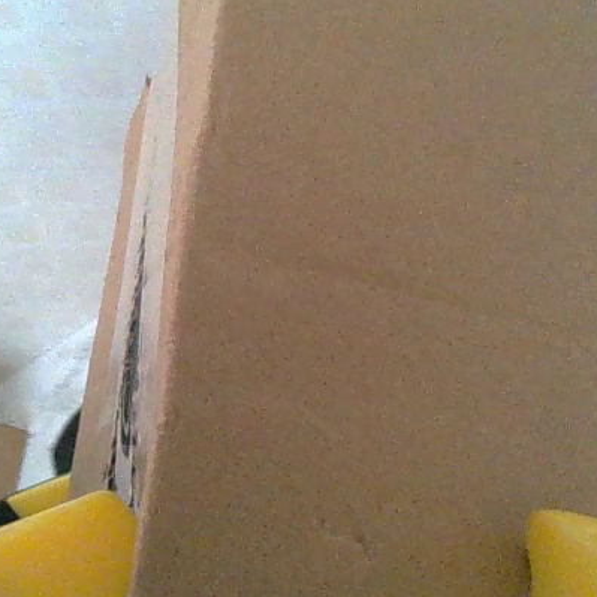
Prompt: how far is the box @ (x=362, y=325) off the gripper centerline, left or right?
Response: Right: 1.8 centimeters.

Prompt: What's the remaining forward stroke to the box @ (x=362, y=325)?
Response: 1.4 centimeters.

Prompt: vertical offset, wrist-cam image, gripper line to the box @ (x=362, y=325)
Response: Up: 3.1 centimeters.

